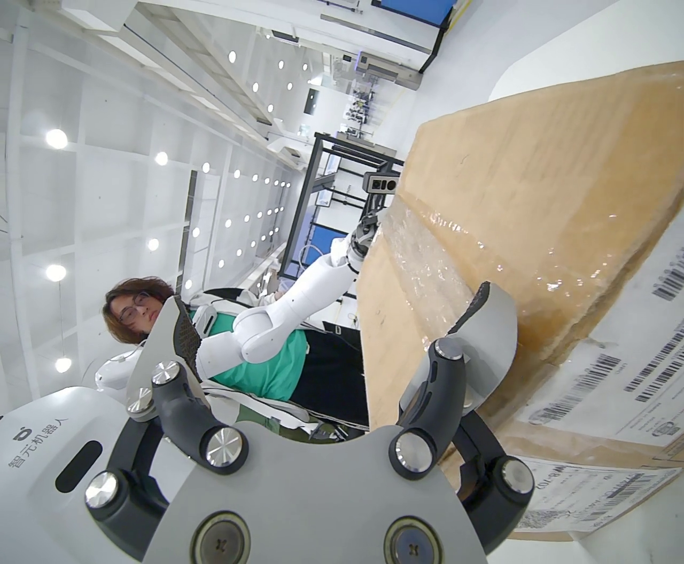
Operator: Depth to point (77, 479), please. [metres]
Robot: approximately 0.270 metres
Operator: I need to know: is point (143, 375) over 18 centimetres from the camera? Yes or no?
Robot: no
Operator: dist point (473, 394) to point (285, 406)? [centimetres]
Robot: approximately 92.9 centimetres
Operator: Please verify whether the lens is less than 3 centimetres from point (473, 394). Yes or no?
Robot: no
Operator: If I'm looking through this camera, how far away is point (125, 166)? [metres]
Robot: approximately 3.094 metres
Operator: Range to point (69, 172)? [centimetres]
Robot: approximately 248.6 centimetres
